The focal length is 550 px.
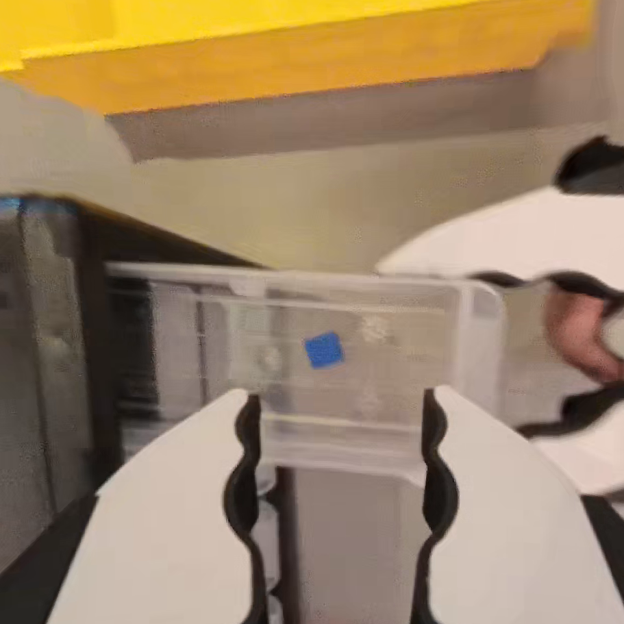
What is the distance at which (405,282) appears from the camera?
0.507ft

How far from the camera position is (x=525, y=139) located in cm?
33.4

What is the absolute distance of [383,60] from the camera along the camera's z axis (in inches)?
12.26

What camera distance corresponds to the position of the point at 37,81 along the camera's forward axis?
1.060ft

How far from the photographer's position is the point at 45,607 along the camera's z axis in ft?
0.224

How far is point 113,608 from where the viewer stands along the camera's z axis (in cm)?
6.8

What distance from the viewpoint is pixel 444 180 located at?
1.127 ft
